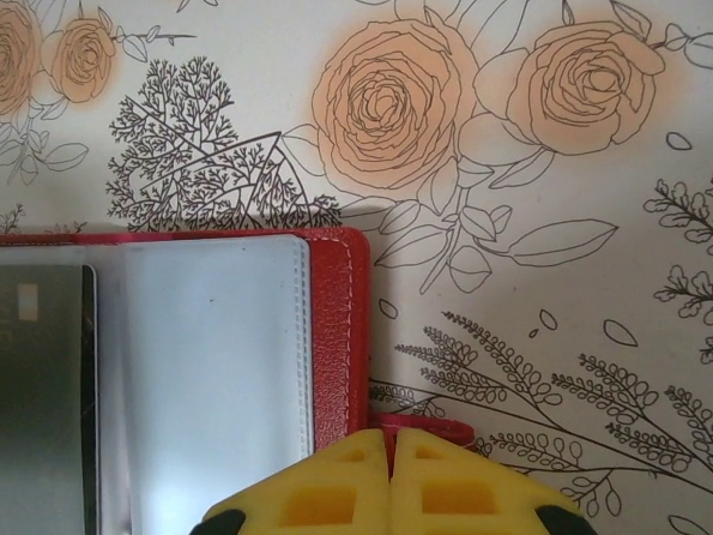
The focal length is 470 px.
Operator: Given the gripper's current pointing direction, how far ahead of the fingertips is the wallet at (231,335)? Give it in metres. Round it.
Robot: 0.03 metres
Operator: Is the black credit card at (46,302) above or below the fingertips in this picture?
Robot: above
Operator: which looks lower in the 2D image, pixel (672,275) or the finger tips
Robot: the finger tips
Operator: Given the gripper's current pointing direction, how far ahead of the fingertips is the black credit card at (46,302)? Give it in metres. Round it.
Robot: 0.05 metres
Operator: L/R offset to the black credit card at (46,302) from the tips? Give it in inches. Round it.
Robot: 4 inches left
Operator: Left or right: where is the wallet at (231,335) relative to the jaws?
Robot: left
